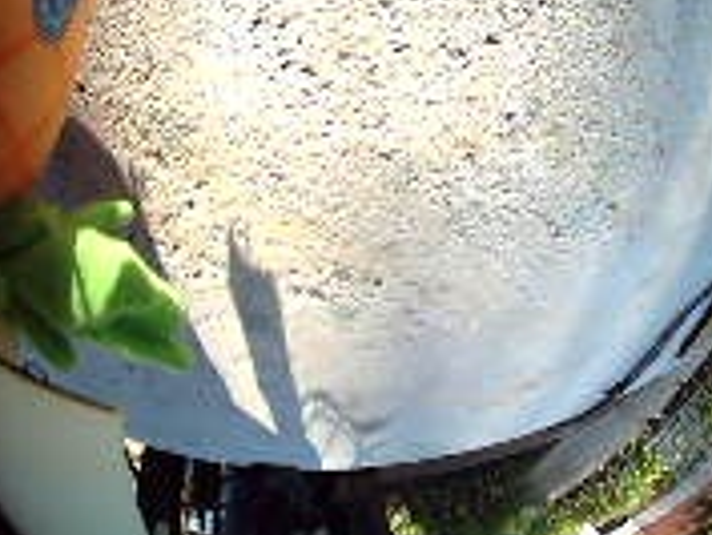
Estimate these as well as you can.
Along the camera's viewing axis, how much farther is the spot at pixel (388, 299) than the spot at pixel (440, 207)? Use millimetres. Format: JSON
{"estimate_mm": 27}

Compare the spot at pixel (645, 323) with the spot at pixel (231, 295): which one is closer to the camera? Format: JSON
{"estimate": "spot at pixel (231, 295)"}

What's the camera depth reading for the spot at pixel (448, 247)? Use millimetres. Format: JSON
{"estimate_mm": 133}

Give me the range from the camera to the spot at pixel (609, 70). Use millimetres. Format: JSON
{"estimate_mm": 86}

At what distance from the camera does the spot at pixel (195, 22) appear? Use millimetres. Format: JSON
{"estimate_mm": 75}

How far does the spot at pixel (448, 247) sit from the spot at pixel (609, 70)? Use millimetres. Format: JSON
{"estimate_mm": 118}

